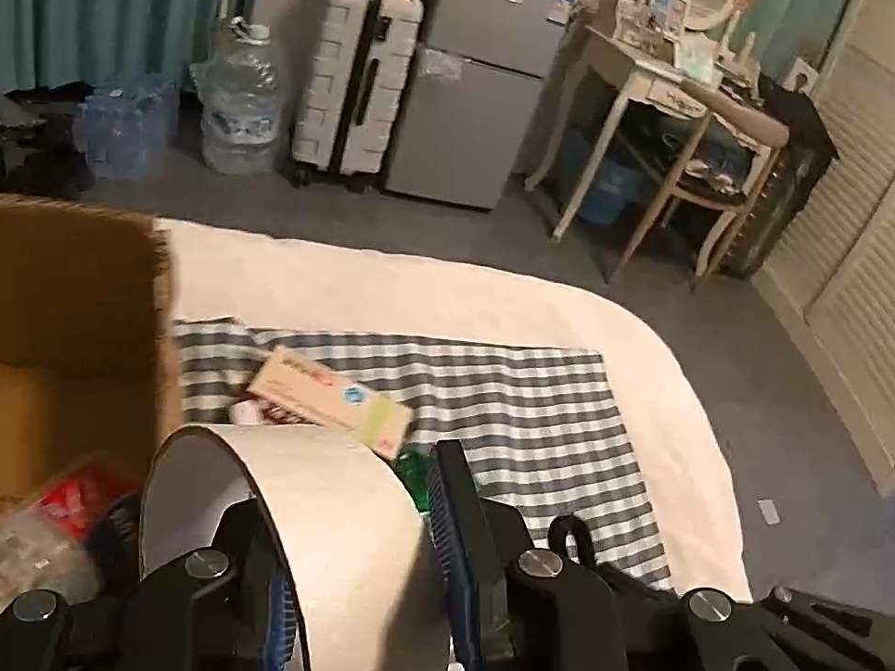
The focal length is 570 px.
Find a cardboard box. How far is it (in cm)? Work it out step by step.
Position in the image: (295, 382)
Endpoints: (261, 368), (404, 436)
Size in the image = √((404 − 261)² + (436 − 368)²) = 158 px
Actual size ≈ 10.1 cm
Distance from the camera = focal length × actual size / size in the image = 570 × 10.1 / 158 = 36.4 cm
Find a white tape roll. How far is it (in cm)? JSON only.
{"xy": [351, 537], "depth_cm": 8.8}
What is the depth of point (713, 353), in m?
1.60
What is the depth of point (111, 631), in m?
0.07
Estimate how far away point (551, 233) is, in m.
1.86
